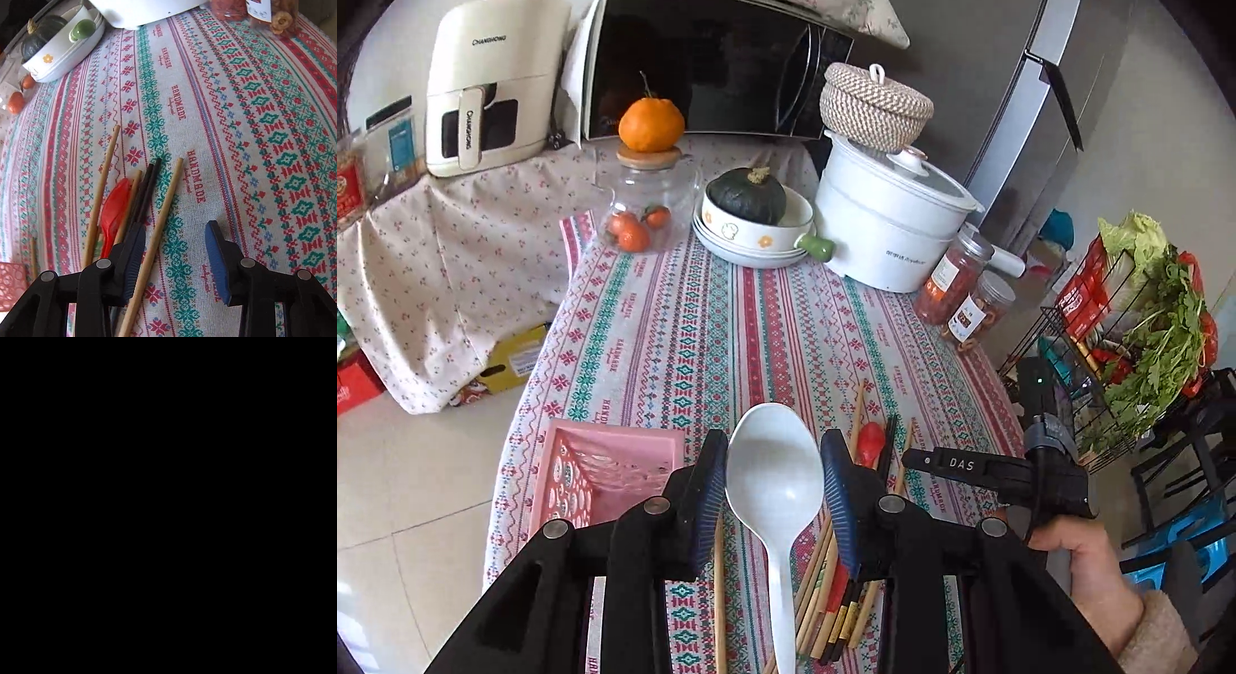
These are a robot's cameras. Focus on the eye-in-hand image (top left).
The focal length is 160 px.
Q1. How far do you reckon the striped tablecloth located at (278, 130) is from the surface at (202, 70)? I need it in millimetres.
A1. 94 millimetres.

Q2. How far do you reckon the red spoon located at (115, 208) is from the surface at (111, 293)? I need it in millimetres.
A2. 90 millimetres.

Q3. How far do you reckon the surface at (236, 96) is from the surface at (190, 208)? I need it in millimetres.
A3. 100 millimetres.

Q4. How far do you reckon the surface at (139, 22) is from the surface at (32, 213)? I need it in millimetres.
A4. 306 millimetres.

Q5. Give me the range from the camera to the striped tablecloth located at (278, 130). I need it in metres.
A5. 0.125 metres.

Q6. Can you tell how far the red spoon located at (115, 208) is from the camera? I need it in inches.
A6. 5.7 inches.

